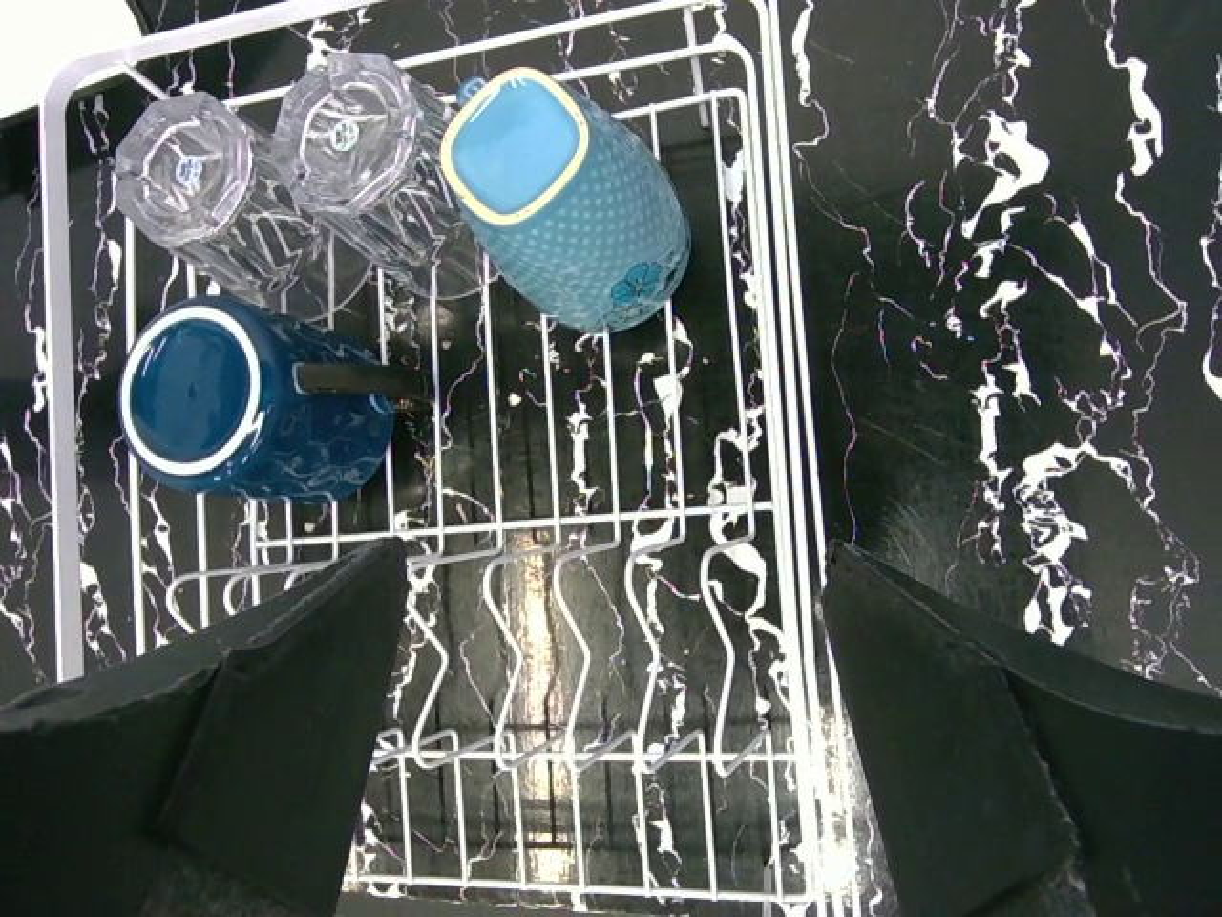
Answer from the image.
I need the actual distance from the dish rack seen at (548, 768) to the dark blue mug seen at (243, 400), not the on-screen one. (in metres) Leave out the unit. 0.225
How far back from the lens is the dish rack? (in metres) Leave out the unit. 0.373
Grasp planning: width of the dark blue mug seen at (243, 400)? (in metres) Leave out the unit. 0.079
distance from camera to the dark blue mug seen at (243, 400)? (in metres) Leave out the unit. 0.298
